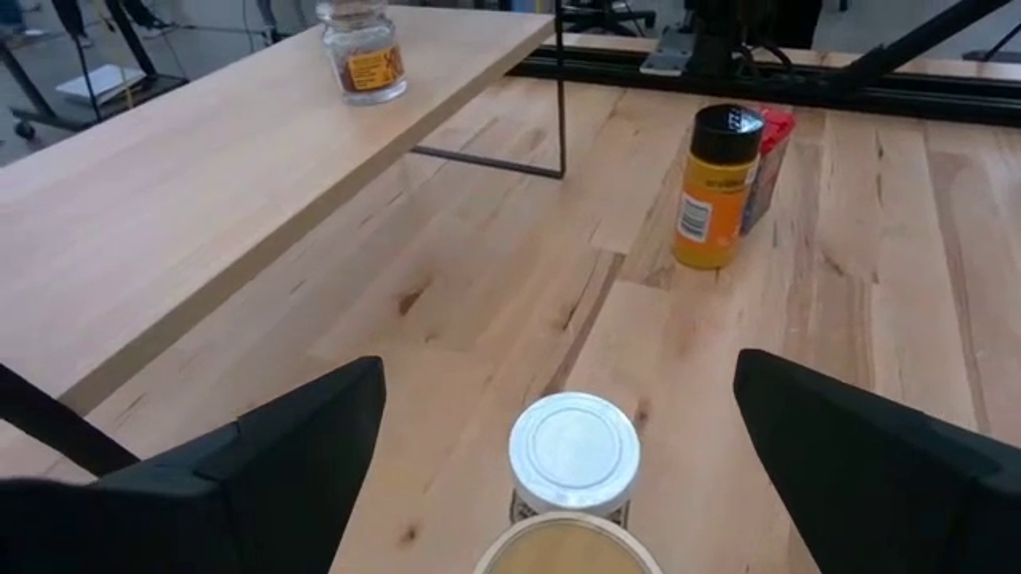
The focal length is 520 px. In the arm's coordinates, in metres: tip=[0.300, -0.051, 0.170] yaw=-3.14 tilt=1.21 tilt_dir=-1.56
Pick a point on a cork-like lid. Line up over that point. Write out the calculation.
Cork-like lid: pixel (562, 542)
Spot straight below the gripper: (555, 524)
Error right in the image ≈ 0.002 m
Error up in the image ≈ -0.004 m
Image right, in the arm's axes = (cos(yaw), sin(yaw)) = (cos(-3.14), sin(-3.14)) = (-1.000, -0.002)
Image up, in the arm's axes = (-sin(yaw), cos(yaw)) = (0.002, -1.000)
Move = error right * image right + error up * image up = 0.002 * (-1.000, -0.002) + (-0.004) * (0.002, -1.000) = (-0.002, 0.004) m
Target = tip + move = (0.300, -0.051) + (-0.002, 0.004) = (0.298, -0.047) m
Length of the move = sqrt((-0.002)^2 + 0.004^2) = 0.004 m
Already lined up (within 0.02 m)? 0.004 < 0.02, so yes
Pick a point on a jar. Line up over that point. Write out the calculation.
Jar: pixel (359, 37)
Spot straight below the gripper: (555, 524)
Error right in the image ≈ -0.095 m
Error up in the image ≈ 0.232 m
Image right, in the arm's axes = (cos(yaw), sin(yaw)) = (cos(-3.14), sin(-3.14)) = (-1.000, -0.002)
Image up, in the arm's axes = (-sin(yaw), cos(yaw)) = (0.002, -1.000)
Move = error right * image right + error up * image up = -0.095 * (-1.000, -0.002) + 0.232 * (0.002, -1.000) = (0.095, -0.232) m
Target = tip + move = (0.300, -0.051) + (0.095, -0.232) = (0.395, -0.283) m
Length of the move = sqrt(0.095^2 + (-0.232)^2) = 0.251 m
Already lined up (within 0.02 m)? 0.251 >= 0.02, so no
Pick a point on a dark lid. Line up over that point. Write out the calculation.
Dark lid: pixel (728, 125)
Spot straight below the gripper: (555, 524)
Error right in the image ≈ 0.124 m
Error up in the image ≈ 0.249 m
Image right, in the arm's axes = (cos(yaw), sin(yaw)) = (cos(-3.14), sin(-3.14)) = (-1.000, -0.002)
Image up, in the arm's axes = (-sin(yaw), cos(yaw)) = (0.002, -1.000)
Move = error right * image right + error up * image up = 0.124 * (-1.000, -0.002) + 0.249 * (0.002, -1.000) = (-0.124, -0.249) m
Target = tip + move = (0.300, -0.051) + (-0.124, -0.249) = (0.176, -0.300) m
Length of the move = sqrt((-0.124)^2 + (-0.249)^2) = 0.278 m
Already lined up (within 0.02 m)? 0.278 >= 0.02, so no
